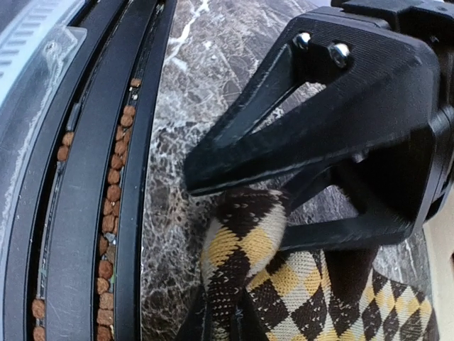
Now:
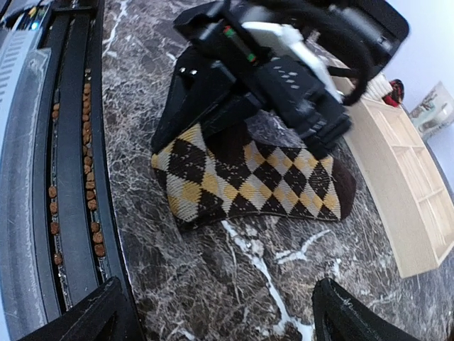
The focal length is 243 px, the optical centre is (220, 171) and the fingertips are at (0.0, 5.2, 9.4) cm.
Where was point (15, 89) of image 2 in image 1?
[12, 85]
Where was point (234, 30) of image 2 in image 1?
out of view
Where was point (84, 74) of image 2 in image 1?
[127, 88]
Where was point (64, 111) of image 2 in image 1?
[79, 155]
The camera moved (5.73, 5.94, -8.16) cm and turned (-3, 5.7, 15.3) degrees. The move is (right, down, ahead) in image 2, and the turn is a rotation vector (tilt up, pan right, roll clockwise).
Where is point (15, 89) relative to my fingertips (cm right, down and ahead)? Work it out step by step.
In image 1: (12, 85)
Lens distortion: too large to triangulate
Depth: about 16.4 cm
Right of the camera: about -19.4 cm
Down from the camera: about -7.7 cm
Offset = (right, down, depth) - fingertips = (-19.4, -7.7, 16.4) - (0.0, 5.2, 9.4) = (-19.4, -12.9, 7.0) cm
Between the fingers? no
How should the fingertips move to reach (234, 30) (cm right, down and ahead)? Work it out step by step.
In image 1: out of view, so can't triangulate
Depth: about 13.2 cm
Right of the camera: about 0.9 cm
Down from the camera: about -8.6 cm
Offset = (right, down, depth) - fingertips = (0.9, -8.6, 13.2) - (0.0, 5.2, 9.4) = (0.9, -13.8, 3.8) cm
Between the fingers? no
